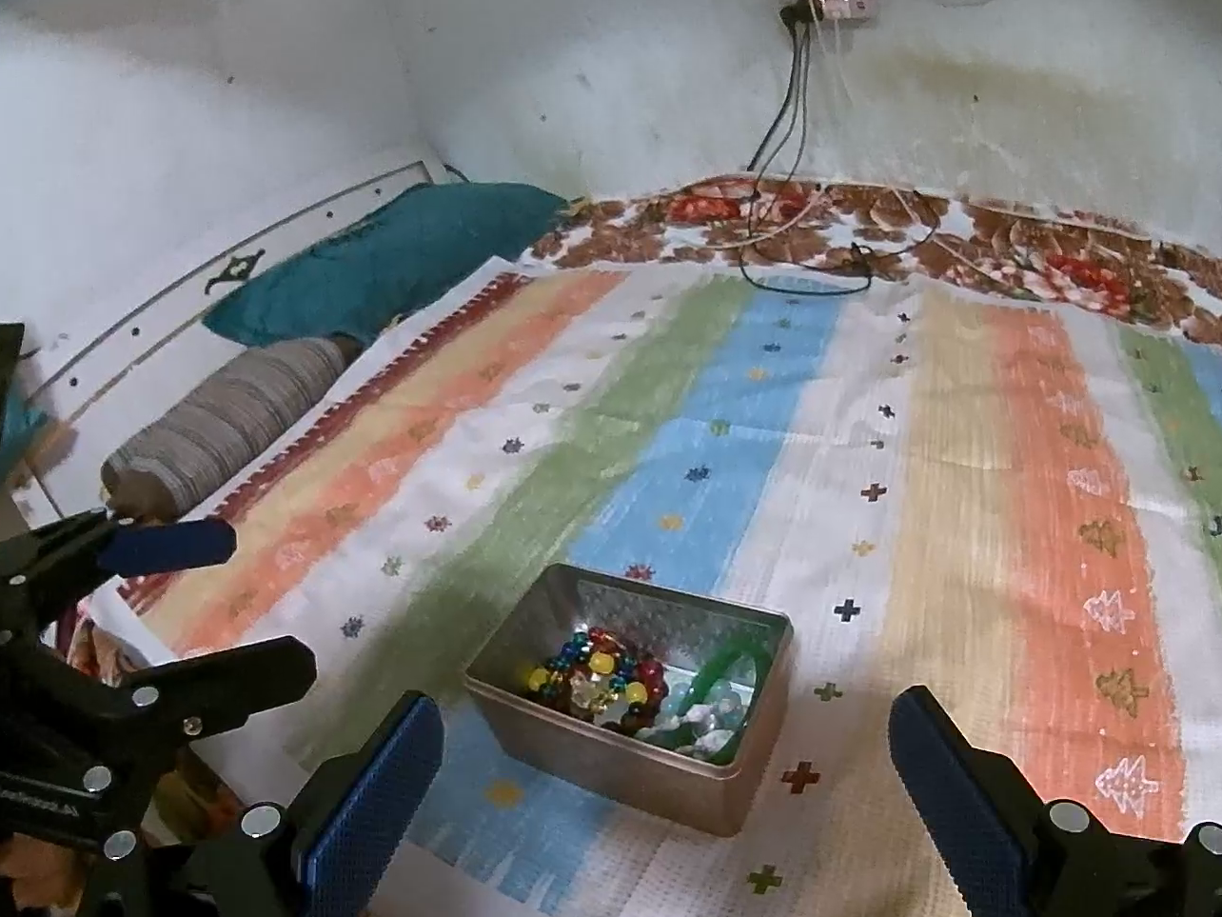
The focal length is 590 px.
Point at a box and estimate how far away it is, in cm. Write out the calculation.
Location: (679, 627)
Opposite edges: (592, 790), (661, 588)
Size in the image = sqrt((661 - 592)**2 + (790 - 588)**2) = 213 px
True size ~ 11.1 cm
Depth = focal length * true size / size in the image = 590 * 11.1 / 213 = 30.7 cm
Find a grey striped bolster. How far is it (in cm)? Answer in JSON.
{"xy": [250, 399], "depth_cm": 62.9}
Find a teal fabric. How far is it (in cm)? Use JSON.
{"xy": [393, 261], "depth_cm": 81.6}
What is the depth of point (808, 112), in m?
0.83
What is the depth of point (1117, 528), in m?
0.36
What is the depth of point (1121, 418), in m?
0.47
